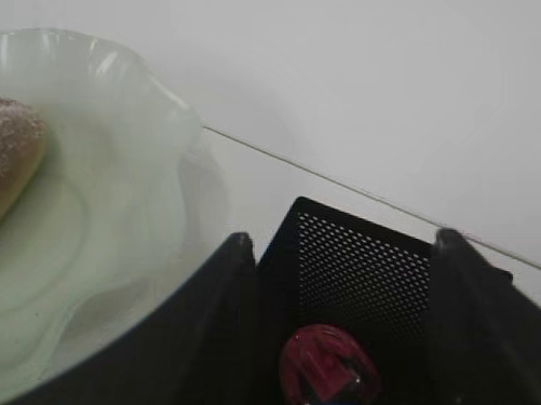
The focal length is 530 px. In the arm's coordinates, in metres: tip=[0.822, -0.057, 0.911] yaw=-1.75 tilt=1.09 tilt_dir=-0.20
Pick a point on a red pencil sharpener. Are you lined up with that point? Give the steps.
Red pencil sharpener: pixel (327, 369)
Going straight down, the gripper lands at: (322, 377)
Gap right in the picture ≈ 0.002 m
Gap up in the picture ≈ 0.003 m
Picture right, in the arm's axes = (cos(yaw), sin(yaw)) = (cos(-1.75), sin(-1.75)) = (-0.178, -0.984)
Picture up, in the arm's axes = (-sin(yaw), cos(yaw)) = (0.984, -0.178)
Move = gap right · picture right + gap up · picture up = 0.002 · (-0.178, -0.984) + 0.003 · (0.984, -0.178) = (0.003, -0.003) m
Target = tip + move = (0.822, -0.057) + (0.003, -0.003) = (0.825, -0.060) m
Length of the move = √(0.003² + (-0.003)²) = 0.004 m
Lined up (within 0.02 m)? 0.004 < 0.02, so yes
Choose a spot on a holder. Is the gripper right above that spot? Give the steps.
Holder: pixel (365, 265)
Going straight down, the gripper lands at: (322, 377)
Gap right in the picture ≈ 0.013 m
Gap up in the picture ≈ 0.023 m
Picture right, in the arm's axes = (cos(yaw), sin(yaw)) = (cos(-1.75), sin(-1.75)) = (-0.178, -0.984)
Picture up, in the arm's axes = (-sin(yaw), cos(yaw)) = (0.984, -0.178)
Move = gap right · picture right + gap up · picture up = 0.013 · (-0.178, -0.984) + 0.023 · (0.984, -0.178) = (0.020, -0.017) m
Target = tip + move = (0.822, -0.057) + (0.020, -0.017) = (0.842, -0.074) m
Length of the move = √(0.020² + (-0.017)²) = 0.026 m
Lined up (within 0.02 m)? 0.026 ≥ 0.02, so no
